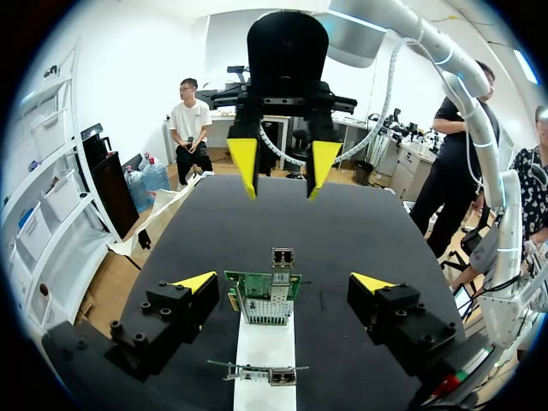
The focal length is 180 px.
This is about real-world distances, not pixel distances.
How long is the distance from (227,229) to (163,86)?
2.677 m

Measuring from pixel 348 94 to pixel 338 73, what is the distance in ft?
1.223

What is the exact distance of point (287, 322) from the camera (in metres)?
0.211

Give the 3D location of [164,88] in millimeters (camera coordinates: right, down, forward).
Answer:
(-1666, -1716, 1710)

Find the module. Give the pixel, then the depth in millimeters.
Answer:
(282, 257), 136 millimeters

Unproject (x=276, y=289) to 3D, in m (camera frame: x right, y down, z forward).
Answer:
(-0.005, 0.071, 0.150)

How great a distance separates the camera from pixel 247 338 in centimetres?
20.4

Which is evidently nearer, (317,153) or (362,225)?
(317,153)

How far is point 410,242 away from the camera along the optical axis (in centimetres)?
38.5

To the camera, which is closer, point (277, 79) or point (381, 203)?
point (277, 79)

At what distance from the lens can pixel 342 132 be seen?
2344 millimetres

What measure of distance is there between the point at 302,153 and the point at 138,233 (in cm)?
186.4

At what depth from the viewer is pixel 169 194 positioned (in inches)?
37.82

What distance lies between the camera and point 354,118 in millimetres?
2359

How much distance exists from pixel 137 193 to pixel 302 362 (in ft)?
6.533

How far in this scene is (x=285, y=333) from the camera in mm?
217

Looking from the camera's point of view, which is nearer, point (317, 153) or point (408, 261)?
point (317, 153)

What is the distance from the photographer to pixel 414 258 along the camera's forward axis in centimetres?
34.4
